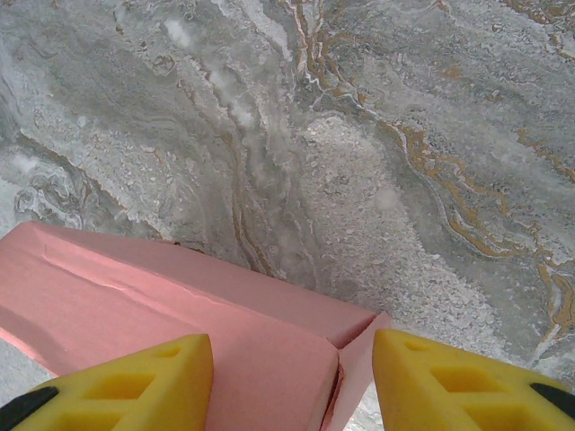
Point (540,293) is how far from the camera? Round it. About 16cm from the camera.
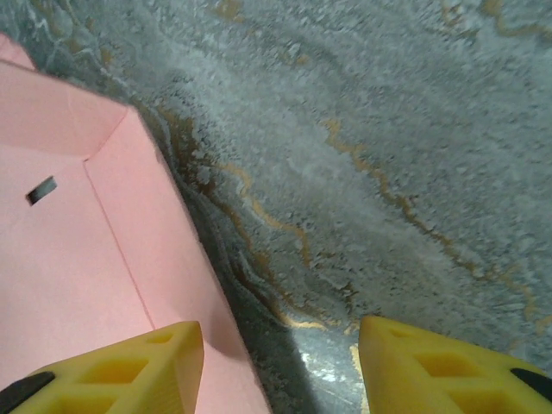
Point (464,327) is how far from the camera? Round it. About 9cm from the camera.
